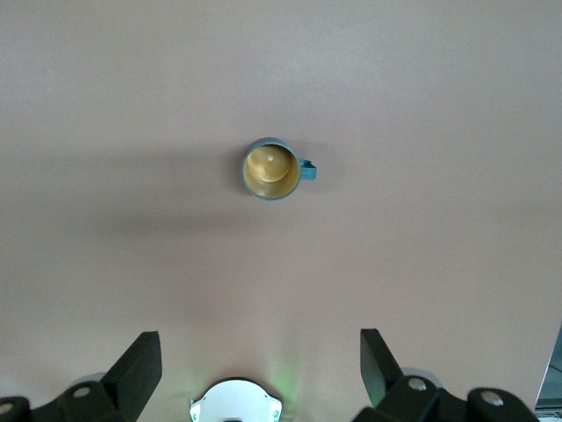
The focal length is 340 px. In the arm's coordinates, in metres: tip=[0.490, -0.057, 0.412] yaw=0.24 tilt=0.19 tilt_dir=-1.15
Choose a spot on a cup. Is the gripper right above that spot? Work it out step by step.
Cup: at (274, 170)
Spot straight below the gripper: (265, 174)
Error right in the image ≈ 0.016 m
Error up in the image ≈ 0.005 m
Image right, in the arm's axes = (cos(yaw), sin(yaw)) = (cos(0.24), sin(0.24)) = (0.971, 0.238)
Image up, in the arm's axes = (-sin(yaw), cos(yaw)) = (-0.238, 0.971)
Move = error right × image right + error up × image up = 0.016 × (0.971, 0.238) + 0.005 × (-0.238, 0.971) = (0.014, 0.009) m
Goal = tip + move = (0.490, -0.057) + (0.014, 0.009) = (0.504, -0.048) m
Length of the move = √(0.014² + 0.009²) = 0.017 m
Lined up (within 0.02 m)? 0.017 < 0.02, so yes
